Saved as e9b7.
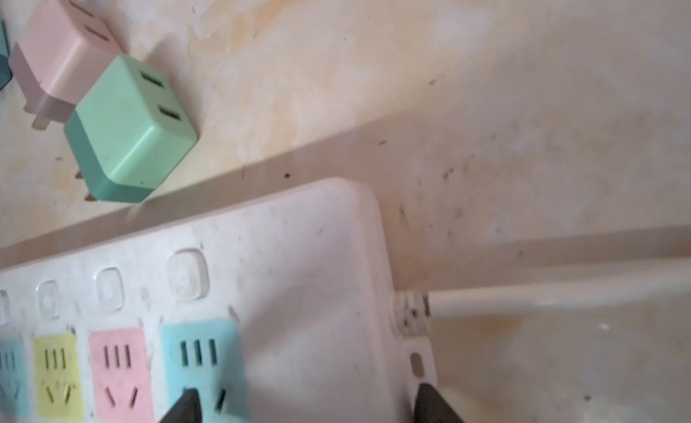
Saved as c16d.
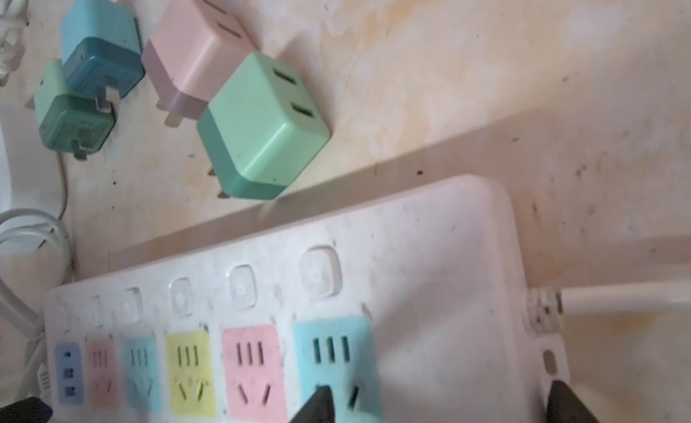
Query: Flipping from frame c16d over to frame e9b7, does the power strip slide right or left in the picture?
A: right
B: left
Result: B
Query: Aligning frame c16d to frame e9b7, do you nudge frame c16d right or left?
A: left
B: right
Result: A
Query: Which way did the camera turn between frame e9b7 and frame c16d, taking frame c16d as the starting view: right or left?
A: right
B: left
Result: A
